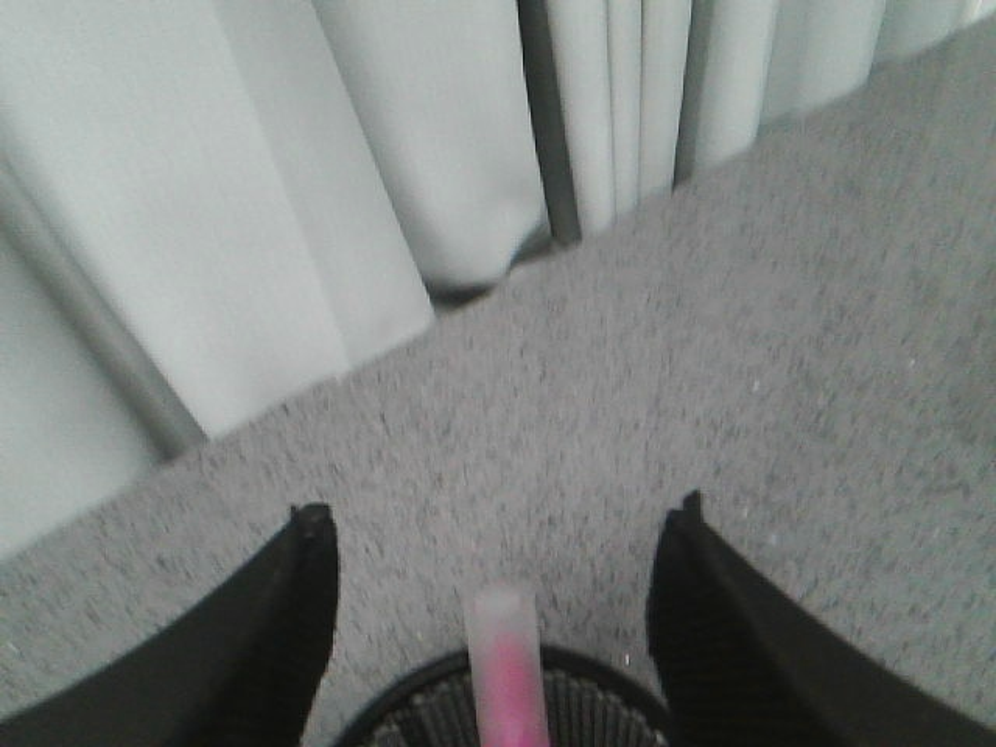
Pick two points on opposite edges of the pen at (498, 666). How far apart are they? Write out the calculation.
Real span: about 1.5 cm
Edges: (471, 670), (542, 662)
Span in pixels = sqrt((542 - 471)^2 + (670 - 662)^2) = 71 px
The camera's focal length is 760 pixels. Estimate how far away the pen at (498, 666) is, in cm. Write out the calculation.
Depth = focal length * real span / span in pixels = 760 * 1.5 / 71 = 16.1 cm
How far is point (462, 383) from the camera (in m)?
0.363
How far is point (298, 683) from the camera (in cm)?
9.0
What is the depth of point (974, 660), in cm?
25.5
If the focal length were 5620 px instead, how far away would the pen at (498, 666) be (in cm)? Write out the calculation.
Depth = focal length * real span / span in pixels = 5620 * 1.5 / 71 = 118.7 cm
